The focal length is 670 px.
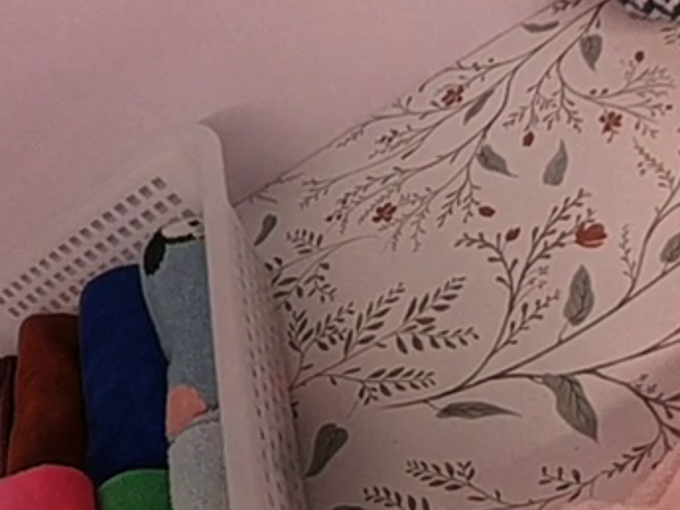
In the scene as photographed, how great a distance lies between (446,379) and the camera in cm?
32.3

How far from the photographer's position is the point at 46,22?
1.138 ft

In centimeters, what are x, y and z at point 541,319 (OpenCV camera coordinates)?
(9.7, 3.0, 31.2)

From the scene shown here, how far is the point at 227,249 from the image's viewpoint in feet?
0.969

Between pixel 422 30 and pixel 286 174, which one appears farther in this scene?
pixel 286 174

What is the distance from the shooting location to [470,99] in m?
0.412

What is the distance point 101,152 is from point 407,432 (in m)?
0.263

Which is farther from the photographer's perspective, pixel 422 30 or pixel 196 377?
pixel 422 30

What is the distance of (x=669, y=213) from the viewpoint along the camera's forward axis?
0.302 metres

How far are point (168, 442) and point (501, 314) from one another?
181 millimetres

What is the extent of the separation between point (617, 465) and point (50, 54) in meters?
0.370

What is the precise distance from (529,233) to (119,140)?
259 mm

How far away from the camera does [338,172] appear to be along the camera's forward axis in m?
0.440

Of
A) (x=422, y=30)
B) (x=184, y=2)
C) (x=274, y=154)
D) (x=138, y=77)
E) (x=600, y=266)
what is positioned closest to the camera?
(x=600, y=266)

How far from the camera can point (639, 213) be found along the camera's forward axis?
0.312 m

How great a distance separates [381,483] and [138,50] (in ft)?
0.916

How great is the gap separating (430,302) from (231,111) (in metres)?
0.181

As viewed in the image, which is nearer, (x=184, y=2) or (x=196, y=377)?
(x=196, y=377)

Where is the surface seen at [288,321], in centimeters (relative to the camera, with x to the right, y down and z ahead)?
(-3.0, 4.0, 39.7)

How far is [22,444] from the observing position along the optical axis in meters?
0.372

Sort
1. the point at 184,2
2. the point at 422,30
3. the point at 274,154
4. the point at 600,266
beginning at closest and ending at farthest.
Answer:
1. the point at 600,266
2. the point at 184,2
3. the point at 422,30
4. the point at 274,154

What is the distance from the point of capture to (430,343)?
338 millimetres

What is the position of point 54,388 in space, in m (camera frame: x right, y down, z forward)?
(-0.181, 0.082, 0.392)
